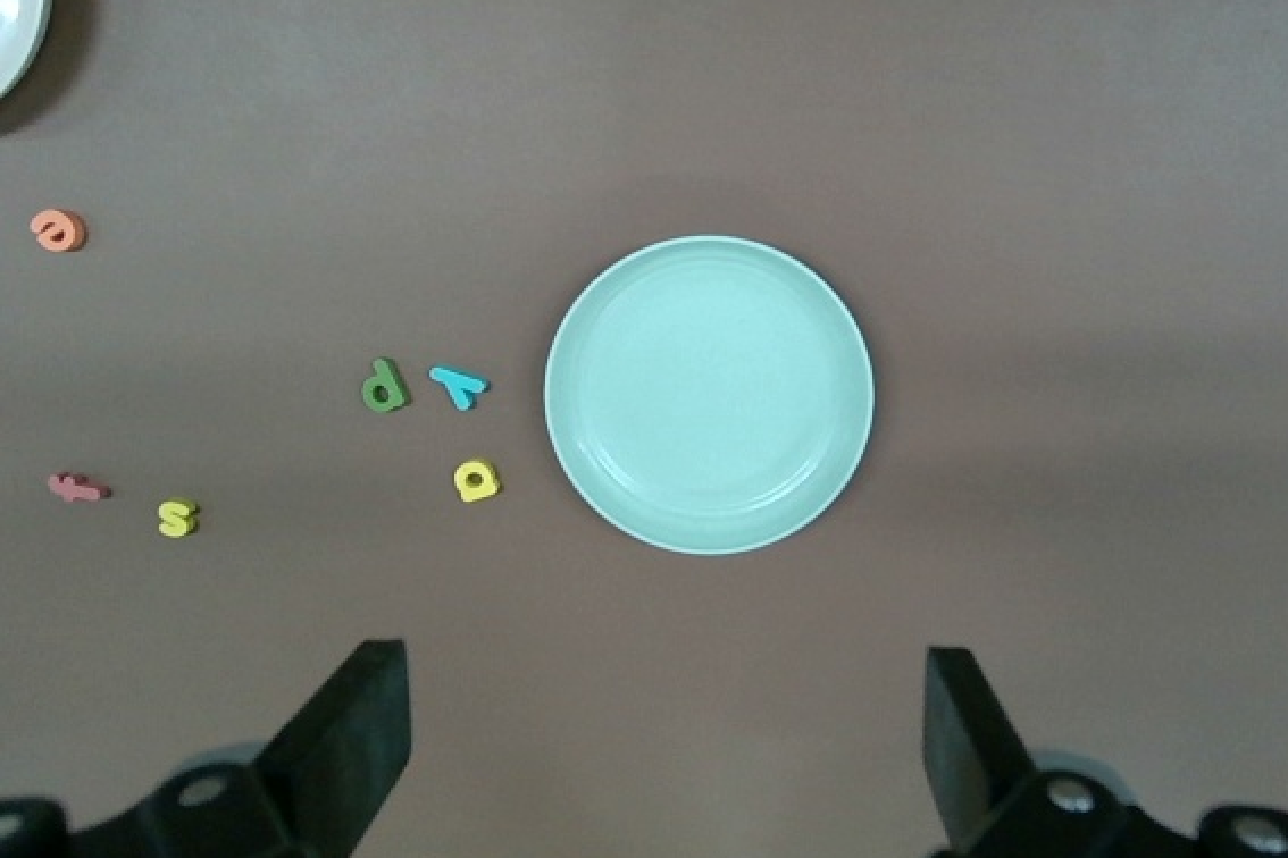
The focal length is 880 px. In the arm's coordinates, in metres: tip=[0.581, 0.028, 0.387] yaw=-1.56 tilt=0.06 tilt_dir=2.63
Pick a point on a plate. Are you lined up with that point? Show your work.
Plate: at (709, 375)
Going straight down, the gripper lands at: (726, 339)
Offset right in the picture ≈ -0.010 m
Offset up in the picture ≈ -0.023 m
Picture right, in the arm's axes = (cos(yaw), sin(yaw)) = (cos(-1.56), sin(-1.56)) = (0.011, -1.000)
Picture up, in the arm's axes = (-sin(yaw), cos(yaw)) = (1.000, 0.011)
Move = offset right × picture right + offset up × picture up = -0.010 × (0.011, -1.000) + (-0.023) × (1.000, 0.011) = (-0.023, 0.010) m
Goal = tip + move = (0.581, 0.028) + (-0.023, 0.010) = (0.558, 0.038) m
Distance to move = √((-0.023)² + 0.010²) = 0.025 m
Lined up (within 0.02 m)? 0.025 ≥ 0.02, so no
